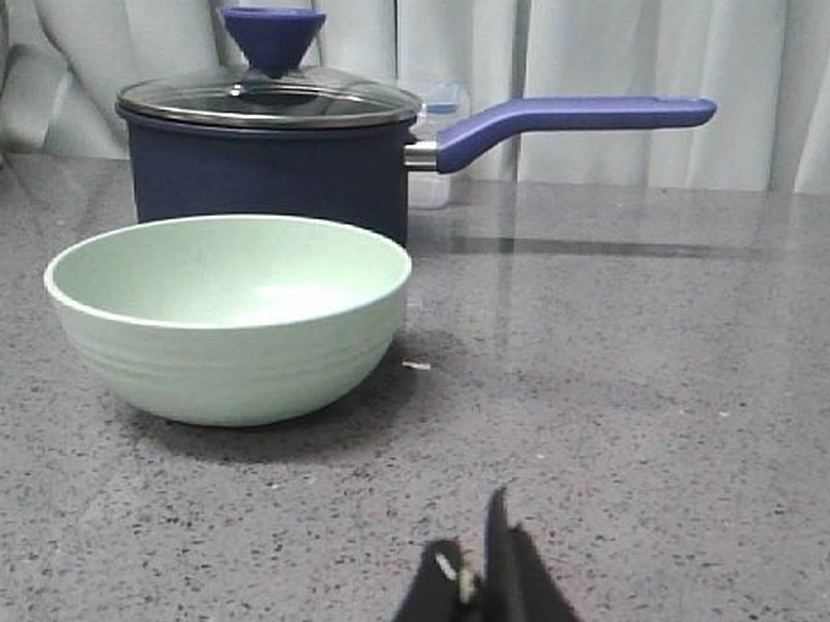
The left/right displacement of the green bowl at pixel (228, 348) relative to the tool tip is 7.7 cm left.
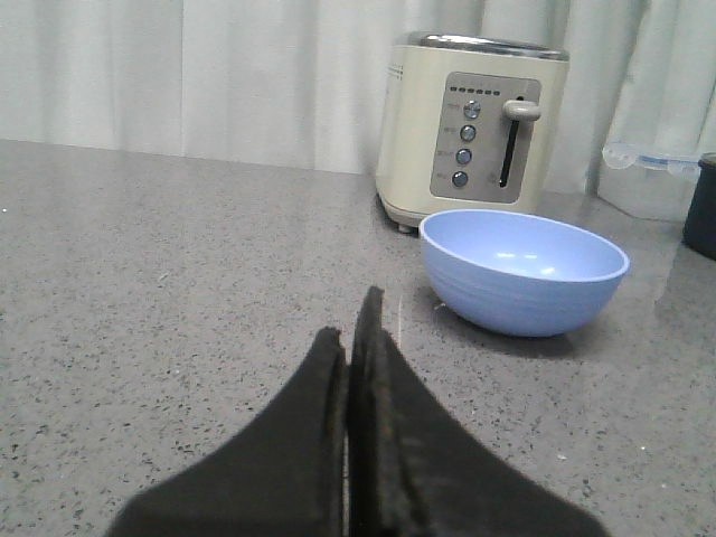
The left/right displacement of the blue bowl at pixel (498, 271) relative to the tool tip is 8.2 cm right.
